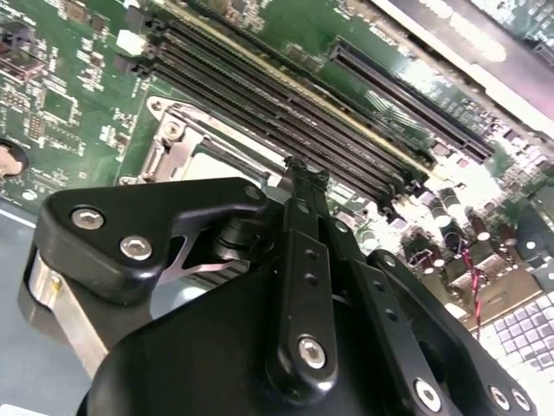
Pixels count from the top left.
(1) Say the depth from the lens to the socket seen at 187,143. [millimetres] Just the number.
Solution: 173
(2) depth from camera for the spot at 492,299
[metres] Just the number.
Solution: 0.192
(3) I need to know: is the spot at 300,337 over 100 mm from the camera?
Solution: no
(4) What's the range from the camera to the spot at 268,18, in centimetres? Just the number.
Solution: 14.2
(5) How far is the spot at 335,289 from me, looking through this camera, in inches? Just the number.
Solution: 3.9
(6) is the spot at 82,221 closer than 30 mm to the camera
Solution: no
